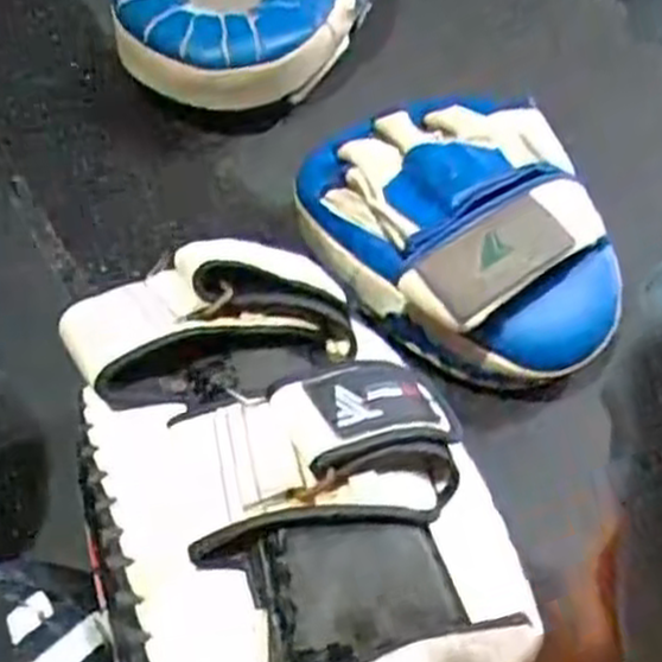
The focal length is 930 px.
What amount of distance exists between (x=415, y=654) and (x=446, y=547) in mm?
105

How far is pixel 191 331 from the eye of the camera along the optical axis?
493 millimetres

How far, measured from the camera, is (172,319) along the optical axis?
49.5 cm

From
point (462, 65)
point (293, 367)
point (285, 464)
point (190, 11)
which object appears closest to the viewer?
point (285, 464)

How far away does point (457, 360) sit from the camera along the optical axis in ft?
2.00

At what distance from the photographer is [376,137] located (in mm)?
668

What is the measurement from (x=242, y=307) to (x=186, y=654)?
0.599 feet

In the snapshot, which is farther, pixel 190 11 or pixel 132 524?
pixel 190 11

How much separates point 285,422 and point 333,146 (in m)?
0.31

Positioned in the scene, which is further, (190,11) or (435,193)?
(190,11)

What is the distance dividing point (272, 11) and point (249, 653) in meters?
0.56

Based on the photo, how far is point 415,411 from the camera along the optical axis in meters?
0.45

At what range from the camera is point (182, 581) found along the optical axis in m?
0.43

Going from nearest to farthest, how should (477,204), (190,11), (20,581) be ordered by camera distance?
1. (20,581)
2. (477,204)
3. (190,11)

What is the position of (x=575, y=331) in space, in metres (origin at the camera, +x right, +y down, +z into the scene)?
(0.155, 0.000, 0.603)

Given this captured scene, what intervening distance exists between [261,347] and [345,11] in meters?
0.42

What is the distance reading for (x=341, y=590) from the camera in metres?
0.42

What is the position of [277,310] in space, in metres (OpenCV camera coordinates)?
(-0.030, -0.012, 0.519)

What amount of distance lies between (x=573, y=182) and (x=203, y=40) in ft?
1.11

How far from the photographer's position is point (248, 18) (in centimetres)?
77.9

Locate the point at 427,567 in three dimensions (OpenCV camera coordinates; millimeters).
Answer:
(45, 111, 444)

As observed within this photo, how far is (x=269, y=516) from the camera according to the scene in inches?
16.42

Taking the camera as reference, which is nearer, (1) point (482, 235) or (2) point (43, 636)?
(2) point (43, 636)
